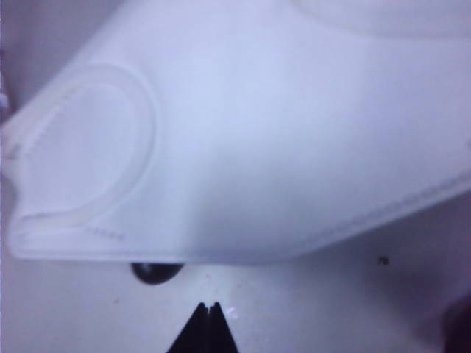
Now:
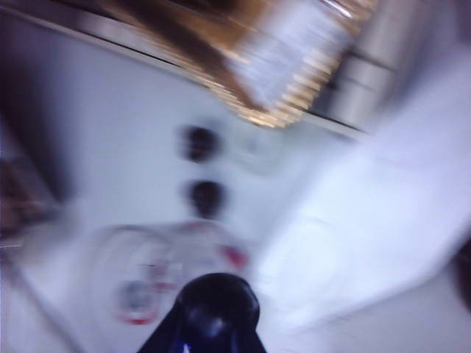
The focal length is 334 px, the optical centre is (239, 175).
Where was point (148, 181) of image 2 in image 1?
out of view
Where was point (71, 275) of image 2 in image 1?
out of view
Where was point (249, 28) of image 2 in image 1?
out of view
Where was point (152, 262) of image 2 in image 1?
out of view
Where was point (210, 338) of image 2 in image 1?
moved
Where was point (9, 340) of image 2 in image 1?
out of view
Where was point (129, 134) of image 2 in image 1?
out of view
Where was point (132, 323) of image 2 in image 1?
out of view
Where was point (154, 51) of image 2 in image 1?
out of view
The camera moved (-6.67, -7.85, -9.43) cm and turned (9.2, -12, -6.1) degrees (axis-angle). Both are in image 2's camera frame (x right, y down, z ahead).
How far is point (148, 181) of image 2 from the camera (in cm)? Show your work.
Same point in image 1: out of view, so can't triangulate
Depth ≈ 29.5 cm
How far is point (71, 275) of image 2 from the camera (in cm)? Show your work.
Same point in image 1: out of view, so can't triangulate
Depth ≈ 33.6 cm
